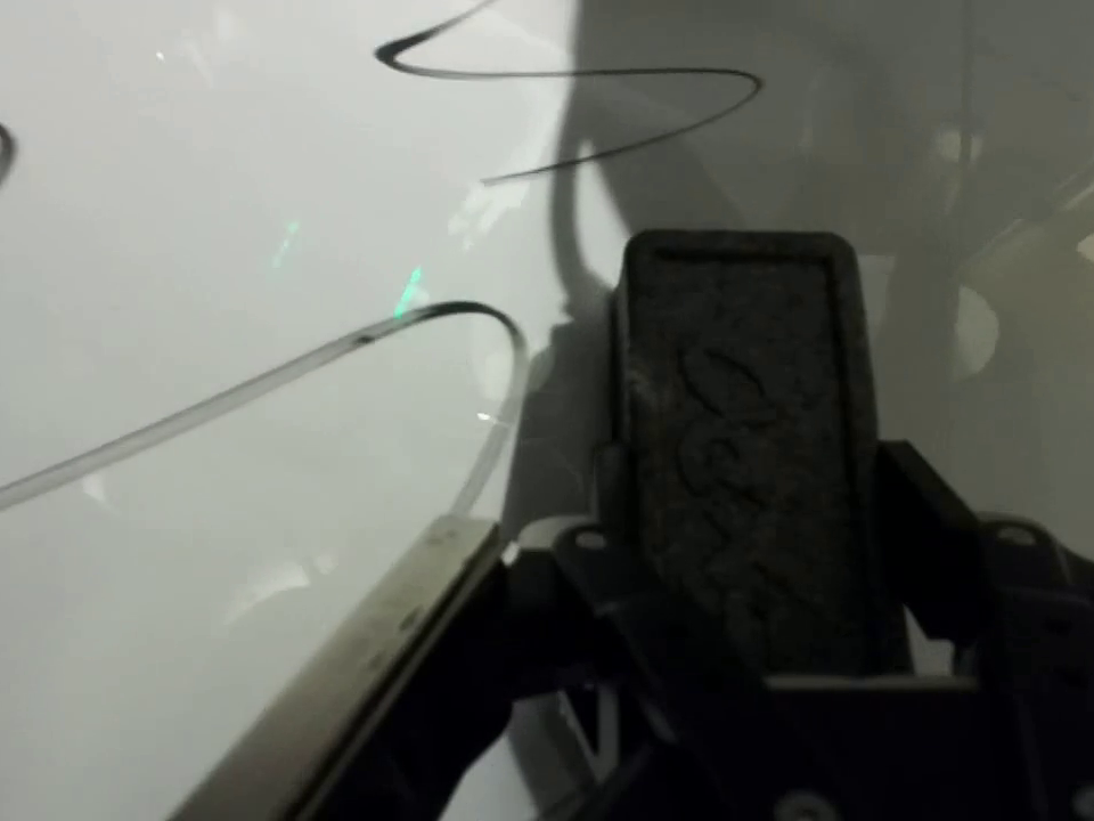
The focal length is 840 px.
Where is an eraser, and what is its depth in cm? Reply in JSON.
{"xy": [749, 457], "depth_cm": 15.4}
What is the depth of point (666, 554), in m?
0.14
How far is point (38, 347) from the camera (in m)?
0.18
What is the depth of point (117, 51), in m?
0.20
